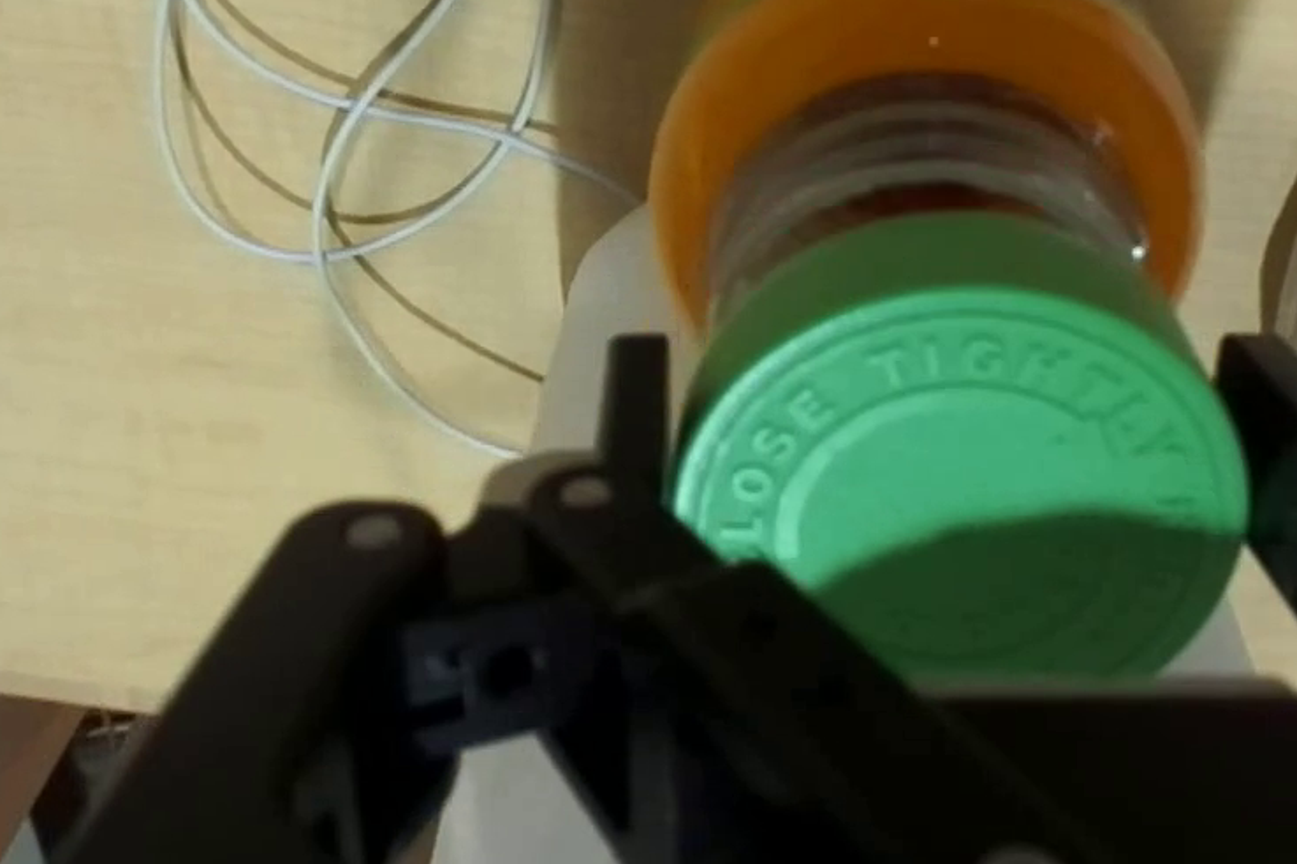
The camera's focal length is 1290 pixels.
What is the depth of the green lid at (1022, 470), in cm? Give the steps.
True size ≈ 6.5 cm
Opposite edges: (749, 294), (1219, 598)
Size in pixels = sqrt((1219 - 749)^2 + (598 - 294)^2) = 560 px
Depth = focal length * true size / size in pixels = 1290 * 6.5 / 560 = 15.0 cm
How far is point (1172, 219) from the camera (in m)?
0.187
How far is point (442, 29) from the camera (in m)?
0.357
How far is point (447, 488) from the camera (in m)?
0.447
